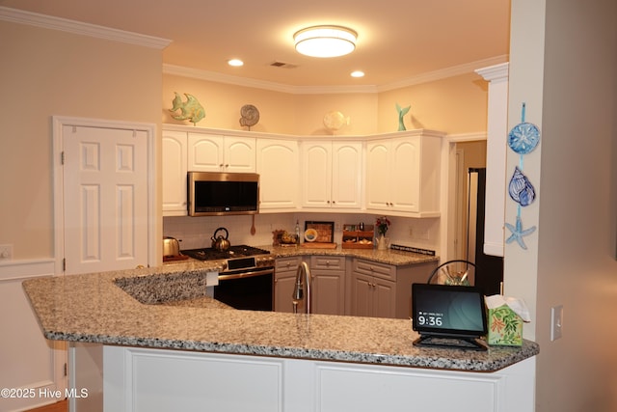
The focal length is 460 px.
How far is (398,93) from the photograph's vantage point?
5129 mm

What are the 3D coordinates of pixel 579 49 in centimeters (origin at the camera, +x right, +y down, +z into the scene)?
(107, -61, 181)

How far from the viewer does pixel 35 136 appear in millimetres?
3312

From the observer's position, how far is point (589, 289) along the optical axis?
1.99 metres

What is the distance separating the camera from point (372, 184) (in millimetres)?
4988

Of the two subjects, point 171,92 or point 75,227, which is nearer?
point 75,227

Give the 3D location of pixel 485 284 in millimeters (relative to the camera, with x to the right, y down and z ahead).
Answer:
(1674, 739, 4355)

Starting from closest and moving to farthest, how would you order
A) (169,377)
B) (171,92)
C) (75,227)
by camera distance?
(169,377), (75,227), (171,92)

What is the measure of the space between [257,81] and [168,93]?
3.42 ft

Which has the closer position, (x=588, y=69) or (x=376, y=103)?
(x=588, y=69)

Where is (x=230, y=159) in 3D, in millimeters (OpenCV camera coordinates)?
(-789, -470, 4680)

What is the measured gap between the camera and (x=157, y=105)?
3.85 meters

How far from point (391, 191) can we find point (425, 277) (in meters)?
0.94

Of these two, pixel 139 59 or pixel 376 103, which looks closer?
pixel 139 59

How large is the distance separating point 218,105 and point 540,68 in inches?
149

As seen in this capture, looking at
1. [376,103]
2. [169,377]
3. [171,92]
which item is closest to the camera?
[169,377]

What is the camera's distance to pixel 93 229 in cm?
359

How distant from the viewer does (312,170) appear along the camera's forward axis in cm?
518

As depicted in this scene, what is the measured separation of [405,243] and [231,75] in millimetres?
2625

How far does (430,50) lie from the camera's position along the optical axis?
3951mm

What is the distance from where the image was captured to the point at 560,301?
1.79 m

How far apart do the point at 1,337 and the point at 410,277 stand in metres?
3.42

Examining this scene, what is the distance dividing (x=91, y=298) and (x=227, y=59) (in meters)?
2.94
